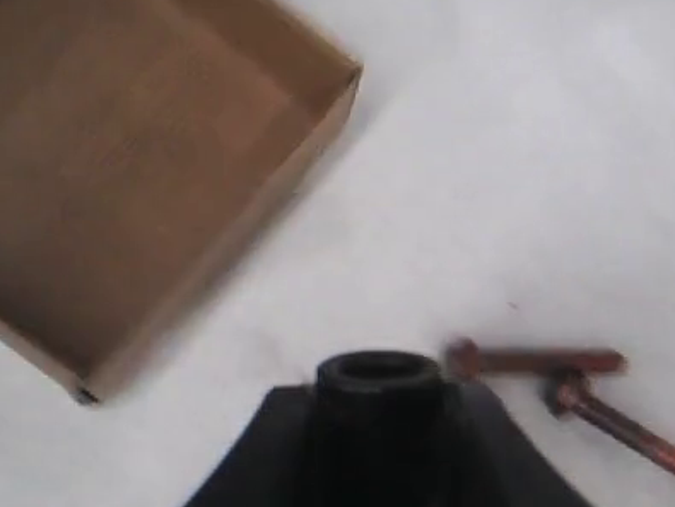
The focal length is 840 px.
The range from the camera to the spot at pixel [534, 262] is 0.404 meters.
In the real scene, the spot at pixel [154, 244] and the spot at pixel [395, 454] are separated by 0.272 meters, point to point.
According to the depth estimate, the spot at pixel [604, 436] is 0.372 meters from the camera.
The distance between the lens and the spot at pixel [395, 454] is 0.105 meters.
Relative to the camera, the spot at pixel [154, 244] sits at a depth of 0.362 meters.
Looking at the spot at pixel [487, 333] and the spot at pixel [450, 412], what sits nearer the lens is the spot at pixel [450, 412].
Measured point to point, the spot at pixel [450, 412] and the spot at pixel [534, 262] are 0.310 meters apart.
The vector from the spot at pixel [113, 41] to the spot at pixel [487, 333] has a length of 0.216 meters.
